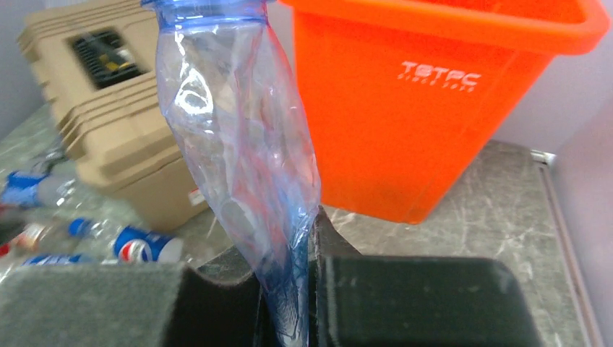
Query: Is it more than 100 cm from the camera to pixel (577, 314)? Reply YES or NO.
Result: NO
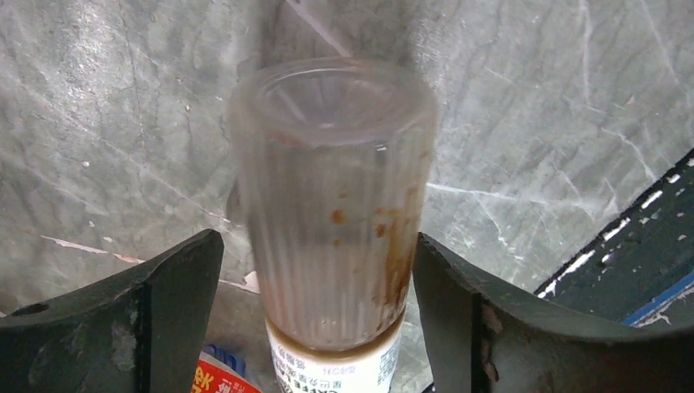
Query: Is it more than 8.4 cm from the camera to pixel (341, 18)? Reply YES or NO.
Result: YES
